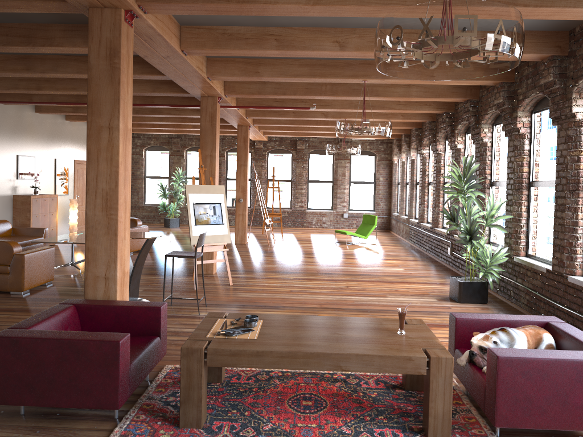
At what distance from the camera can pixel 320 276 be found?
350 inches

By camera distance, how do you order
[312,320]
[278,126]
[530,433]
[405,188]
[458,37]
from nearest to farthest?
1. [458,37]
2. [530,433]
3. [312,320]
4. [278,126]
5. [405,188]

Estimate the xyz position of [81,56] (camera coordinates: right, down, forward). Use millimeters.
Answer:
(-3032, -1998, 7268)

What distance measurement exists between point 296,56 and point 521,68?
3.19m

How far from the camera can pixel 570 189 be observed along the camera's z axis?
5.60 meters

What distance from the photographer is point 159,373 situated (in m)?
4.20

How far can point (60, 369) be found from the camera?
3.23 meters

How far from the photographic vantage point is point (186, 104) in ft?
33.4

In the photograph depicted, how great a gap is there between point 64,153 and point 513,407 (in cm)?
1273

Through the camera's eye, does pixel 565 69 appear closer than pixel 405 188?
Yes

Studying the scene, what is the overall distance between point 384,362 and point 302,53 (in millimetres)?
3759

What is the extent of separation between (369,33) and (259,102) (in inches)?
185

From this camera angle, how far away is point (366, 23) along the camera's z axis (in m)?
5.50

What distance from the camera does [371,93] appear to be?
28.1 feet

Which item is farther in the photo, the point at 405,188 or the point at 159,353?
the point at 405,188

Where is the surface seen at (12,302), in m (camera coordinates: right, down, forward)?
(-3.60, 1.38, 6.50)

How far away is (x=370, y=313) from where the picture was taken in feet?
21.0

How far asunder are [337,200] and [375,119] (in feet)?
36.3

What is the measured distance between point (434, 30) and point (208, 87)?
5806 millimetres

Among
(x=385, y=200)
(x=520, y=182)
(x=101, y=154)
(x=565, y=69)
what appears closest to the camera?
(x=101, y=154)

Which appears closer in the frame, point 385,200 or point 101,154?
point 101,154

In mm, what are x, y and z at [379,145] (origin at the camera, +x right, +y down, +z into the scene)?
(3091, -1752, 17725)

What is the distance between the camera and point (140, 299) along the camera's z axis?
6.45 m
